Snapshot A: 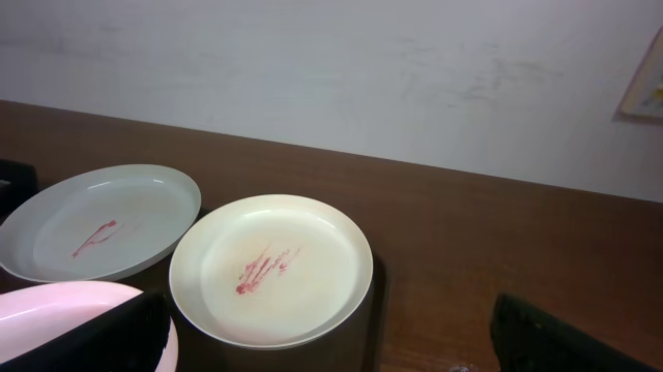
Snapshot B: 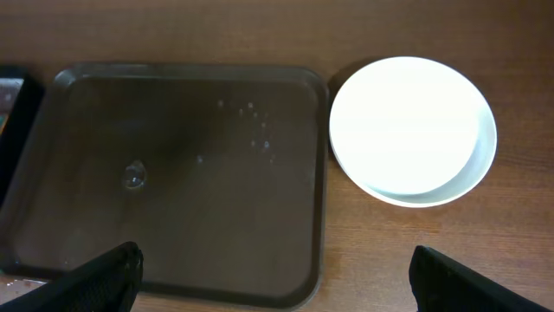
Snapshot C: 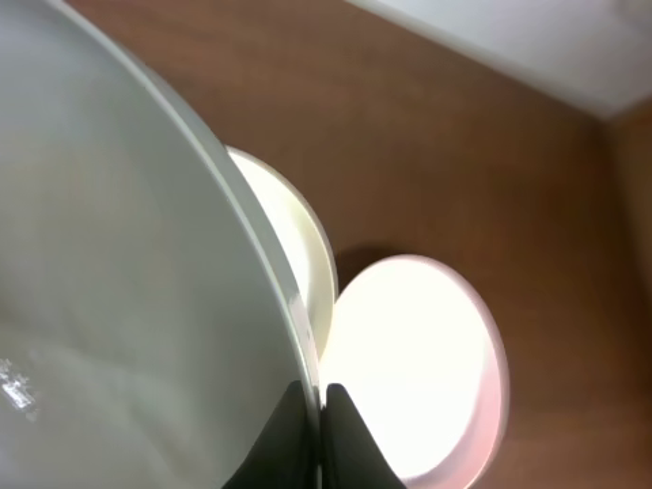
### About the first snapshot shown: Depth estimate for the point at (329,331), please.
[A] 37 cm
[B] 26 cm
[B] 26 cm

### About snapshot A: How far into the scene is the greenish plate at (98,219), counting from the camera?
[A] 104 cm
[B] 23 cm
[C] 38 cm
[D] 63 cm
[C] 38 cm

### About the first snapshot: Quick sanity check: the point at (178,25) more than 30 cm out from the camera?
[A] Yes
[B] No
[A] Yes

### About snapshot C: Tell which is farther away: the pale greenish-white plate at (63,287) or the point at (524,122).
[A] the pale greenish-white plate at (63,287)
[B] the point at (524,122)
[B] the point at (524,122)

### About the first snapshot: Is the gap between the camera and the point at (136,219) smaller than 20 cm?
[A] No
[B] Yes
[A] No

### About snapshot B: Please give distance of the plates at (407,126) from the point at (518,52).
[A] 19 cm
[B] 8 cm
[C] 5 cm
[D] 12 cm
[A] 19 cm

